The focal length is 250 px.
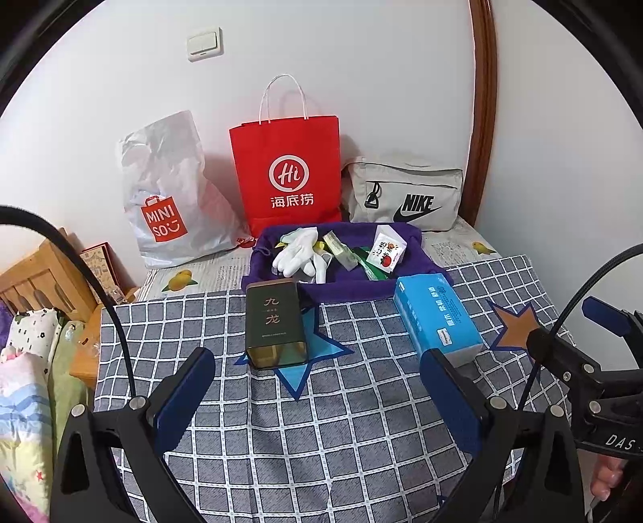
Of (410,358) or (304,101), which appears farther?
(304,101)

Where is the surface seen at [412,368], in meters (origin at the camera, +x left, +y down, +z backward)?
(-0.137, 0.129, -0.322)

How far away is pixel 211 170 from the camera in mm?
578

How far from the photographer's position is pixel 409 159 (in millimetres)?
556

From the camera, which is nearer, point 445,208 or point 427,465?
point 427,465

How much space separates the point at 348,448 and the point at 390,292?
0.267 meters

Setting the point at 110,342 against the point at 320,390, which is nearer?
the point at 320,390

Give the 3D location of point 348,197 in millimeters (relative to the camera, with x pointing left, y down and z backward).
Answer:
(-77, -202, -582)

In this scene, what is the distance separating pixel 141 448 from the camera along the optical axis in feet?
0.144

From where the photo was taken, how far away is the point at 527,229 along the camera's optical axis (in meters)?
0.526

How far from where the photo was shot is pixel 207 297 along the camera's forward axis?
41.8 centimetres

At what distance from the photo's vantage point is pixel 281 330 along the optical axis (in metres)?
0.312

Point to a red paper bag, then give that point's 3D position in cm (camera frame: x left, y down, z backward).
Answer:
(287, 172), at (6.3, -22.9, -49.3)

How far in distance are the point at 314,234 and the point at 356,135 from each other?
33.9 centimetres

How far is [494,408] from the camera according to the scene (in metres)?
0.060

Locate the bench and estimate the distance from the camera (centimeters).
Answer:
[321,442], 25.3 centimeters

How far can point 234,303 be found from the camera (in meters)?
0.417

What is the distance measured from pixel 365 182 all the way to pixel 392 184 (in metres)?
0.066

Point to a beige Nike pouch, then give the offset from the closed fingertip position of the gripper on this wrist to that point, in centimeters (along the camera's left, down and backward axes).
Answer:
(406, 195), offset (-21.4, -23.6, -41.2)

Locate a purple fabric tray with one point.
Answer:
(281, 237)

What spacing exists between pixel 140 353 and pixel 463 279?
63.8 centimetres

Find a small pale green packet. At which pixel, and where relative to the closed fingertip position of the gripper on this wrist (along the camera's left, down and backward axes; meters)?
(340, 250), offset (-0.042, -0.089, -0.321)

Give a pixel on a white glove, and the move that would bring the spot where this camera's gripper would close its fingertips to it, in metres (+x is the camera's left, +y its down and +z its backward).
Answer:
[297,253], offset (0.034, -0.081, -0.300)
